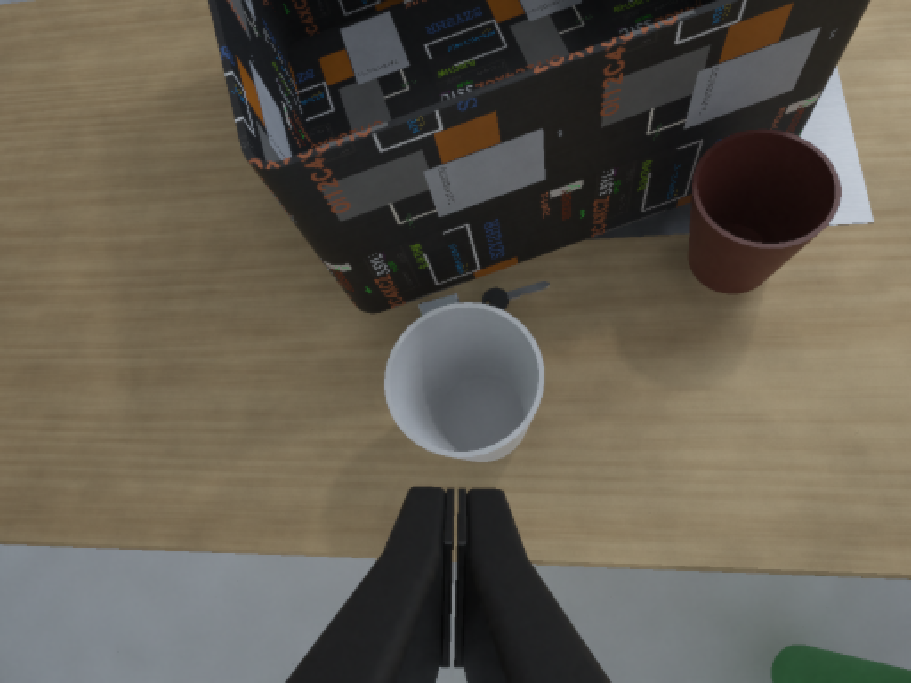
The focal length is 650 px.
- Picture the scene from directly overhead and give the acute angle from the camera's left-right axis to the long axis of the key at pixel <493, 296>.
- Approximately 5°
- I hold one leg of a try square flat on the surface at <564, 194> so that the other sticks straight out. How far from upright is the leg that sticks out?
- Approximately 90°
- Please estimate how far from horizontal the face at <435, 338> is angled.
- Approximately 81°
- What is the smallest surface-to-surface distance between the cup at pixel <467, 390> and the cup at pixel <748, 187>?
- Approximately 122 mm
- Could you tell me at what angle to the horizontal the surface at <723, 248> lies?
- Approximately 82°
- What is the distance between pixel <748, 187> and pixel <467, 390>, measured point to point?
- Approximately 231 mm
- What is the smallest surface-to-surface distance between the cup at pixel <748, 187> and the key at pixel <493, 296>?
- Approximately 97 mm
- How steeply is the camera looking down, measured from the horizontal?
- Approximately 68°
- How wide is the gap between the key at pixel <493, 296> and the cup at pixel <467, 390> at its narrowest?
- Approximately 44 mm
